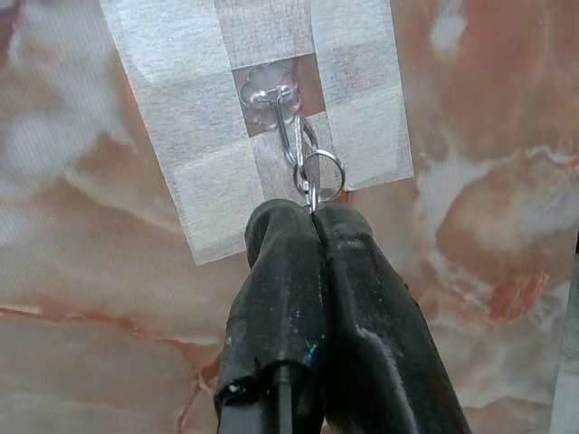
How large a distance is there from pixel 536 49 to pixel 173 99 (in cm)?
15.2

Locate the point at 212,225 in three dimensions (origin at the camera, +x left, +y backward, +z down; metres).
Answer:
(0.029, -0.139, 0.006)

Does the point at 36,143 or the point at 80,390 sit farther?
the point at 80,390

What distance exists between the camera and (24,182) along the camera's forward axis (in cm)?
11.7

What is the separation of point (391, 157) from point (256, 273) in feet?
0.33

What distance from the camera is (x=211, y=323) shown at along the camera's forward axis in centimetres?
15.4

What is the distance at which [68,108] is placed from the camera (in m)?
0.11

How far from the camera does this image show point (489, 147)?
16.5cm

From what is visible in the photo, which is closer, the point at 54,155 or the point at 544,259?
the point at 54,155

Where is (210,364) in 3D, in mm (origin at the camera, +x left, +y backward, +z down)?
(34, -160, 68)

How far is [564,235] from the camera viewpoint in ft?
0.65

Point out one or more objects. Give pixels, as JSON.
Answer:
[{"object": "key ring", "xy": [317, 175]}]

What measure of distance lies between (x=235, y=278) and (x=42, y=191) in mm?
74

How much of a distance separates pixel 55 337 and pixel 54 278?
25 mm

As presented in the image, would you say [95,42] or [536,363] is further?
[536,363]

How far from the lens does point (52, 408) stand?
5.72 inches

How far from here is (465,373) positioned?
0.21m

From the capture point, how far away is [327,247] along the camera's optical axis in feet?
0.24
